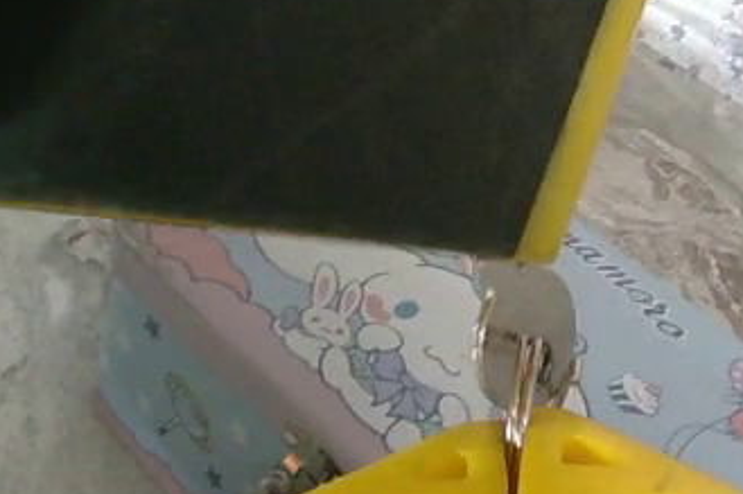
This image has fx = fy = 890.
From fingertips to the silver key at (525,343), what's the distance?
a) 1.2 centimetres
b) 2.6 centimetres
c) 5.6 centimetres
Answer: a) 1.2 centimetres
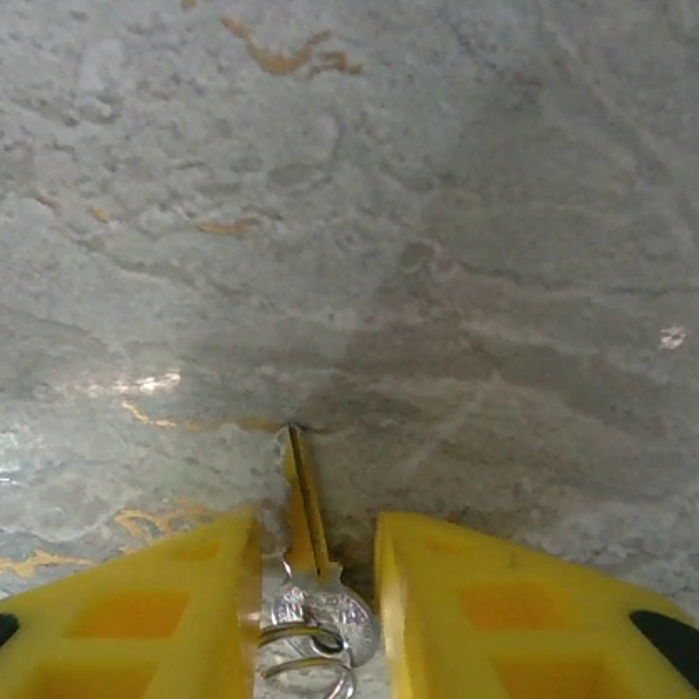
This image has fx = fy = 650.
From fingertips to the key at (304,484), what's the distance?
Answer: 1.0 centimetres.
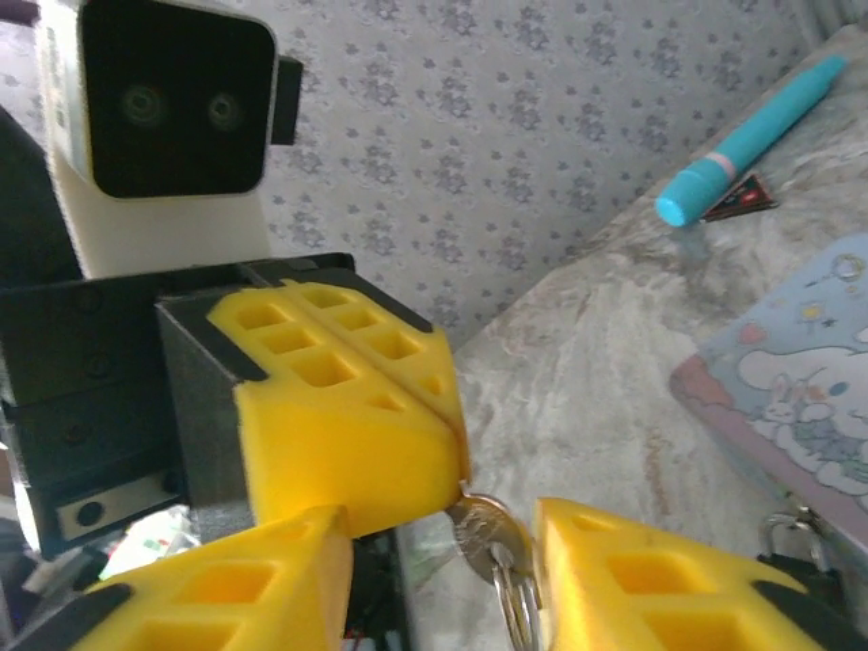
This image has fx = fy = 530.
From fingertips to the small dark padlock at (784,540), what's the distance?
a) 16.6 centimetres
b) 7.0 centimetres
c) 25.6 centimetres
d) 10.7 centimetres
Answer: c) 25.6 centimetres
